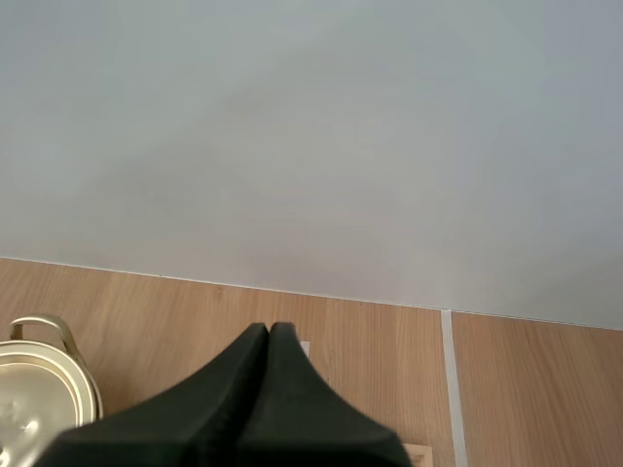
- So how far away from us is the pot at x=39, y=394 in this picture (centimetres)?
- Looks like 32.1 cm.
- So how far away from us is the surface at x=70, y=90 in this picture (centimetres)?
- Looks like 24.7 cm.
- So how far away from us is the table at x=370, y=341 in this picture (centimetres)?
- Looks like 43.0 cm.
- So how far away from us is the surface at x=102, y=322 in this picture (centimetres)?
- Looks like 43.2 cm.
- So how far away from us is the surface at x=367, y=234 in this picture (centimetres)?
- Looks like 34.7 cm.
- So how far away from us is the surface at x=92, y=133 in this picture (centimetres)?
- Looks like 27.8 cm.
